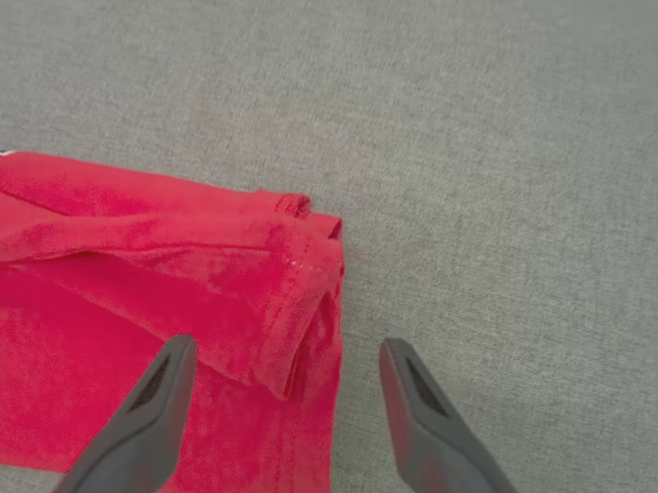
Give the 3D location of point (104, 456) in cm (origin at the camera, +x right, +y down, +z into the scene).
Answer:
(-3.5, 3.3, 6.7)

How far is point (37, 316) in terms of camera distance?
16.0 centimetres

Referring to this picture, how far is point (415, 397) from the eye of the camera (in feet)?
0.30

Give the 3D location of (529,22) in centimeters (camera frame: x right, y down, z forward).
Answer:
(10.4, -11.7, 25.6)

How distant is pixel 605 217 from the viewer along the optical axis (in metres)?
0.21

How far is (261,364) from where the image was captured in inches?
5.53

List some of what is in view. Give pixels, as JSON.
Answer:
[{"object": "red hem", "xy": [321, 307]}]

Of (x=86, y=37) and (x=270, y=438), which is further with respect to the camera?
(x=86, y=37)

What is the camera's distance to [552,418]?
0.17 m

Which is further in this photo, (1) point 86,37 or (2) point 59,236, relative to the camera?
(1) point 86,37

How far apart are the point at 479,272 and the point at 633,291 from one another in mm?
62

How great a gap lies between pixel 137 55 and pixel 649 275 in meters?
0.25

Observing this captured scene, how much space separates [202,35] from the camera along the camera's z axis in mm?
232

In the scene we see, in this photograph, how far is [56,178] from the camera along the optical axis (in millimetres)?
175

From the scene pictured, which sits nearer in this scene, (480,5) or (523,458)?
(523,458)

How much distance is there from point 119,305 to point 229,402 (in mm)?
50

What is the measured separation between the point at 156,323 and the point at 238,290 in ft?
0.11

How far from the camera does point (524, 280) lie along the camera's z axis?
0.20 meters
